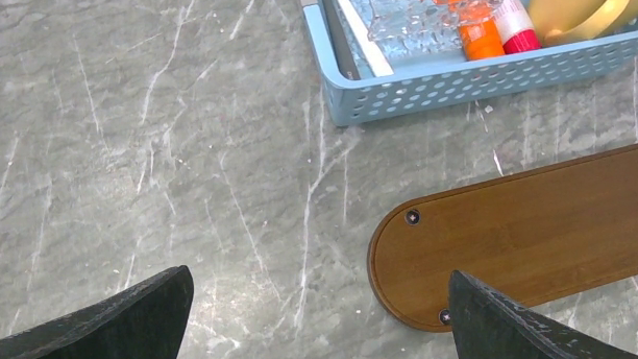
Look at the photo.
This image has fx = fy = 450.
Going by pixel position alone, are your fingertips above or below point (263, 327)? The fingertips appear above point (263, 327) in the picture.
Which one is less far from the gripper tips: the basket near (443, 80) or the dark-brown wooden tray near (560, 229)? The nearer one: the basket.
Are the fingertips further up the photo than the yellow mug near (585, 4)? No.
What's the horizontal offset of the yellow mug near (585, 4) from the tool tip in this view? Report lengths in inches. Estimate: 7.4 in right.
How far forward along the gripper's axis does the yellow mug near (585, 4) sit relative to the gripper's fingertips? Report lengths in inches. The yellow mug near (585, 4) is 10.1 in ahead.
